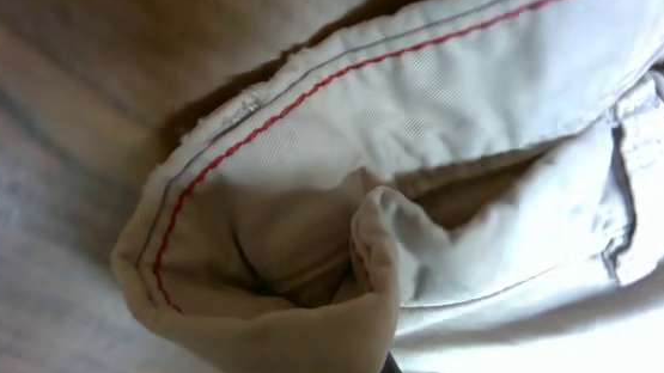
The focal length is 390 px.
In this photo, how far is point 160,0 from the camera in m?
0.06

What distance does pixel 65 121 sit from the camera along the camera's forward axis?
0.07 m

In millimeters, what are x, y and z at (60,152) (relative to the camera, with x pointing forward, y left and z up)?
(67, 48, 6)

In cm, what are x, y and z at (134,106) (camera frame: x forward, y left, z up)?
(6.9, 3.5, 1.4)

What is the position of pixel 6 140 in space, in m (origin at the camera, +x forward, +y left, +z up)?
(0.063, 0.053, 0.008)

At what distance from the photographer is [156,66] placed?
6.7 cm

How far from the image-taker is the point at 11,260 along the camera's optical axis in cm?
7.2

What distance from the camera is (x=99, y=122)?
6.8 centimetres

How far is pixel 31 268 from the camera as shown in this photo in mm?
74

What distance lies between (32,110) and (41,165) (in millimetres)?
10

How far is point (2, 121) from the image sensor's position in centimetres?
6.1

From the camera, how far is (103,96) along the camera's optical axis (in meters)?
0.07

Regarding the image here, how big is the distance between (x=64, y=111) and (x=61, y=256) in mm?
29

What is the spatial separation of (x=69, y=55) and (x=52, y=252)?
38mm

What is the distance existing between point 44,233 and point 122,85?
0.03 metres

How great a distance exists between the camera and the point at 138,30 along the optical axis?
0.06 meters
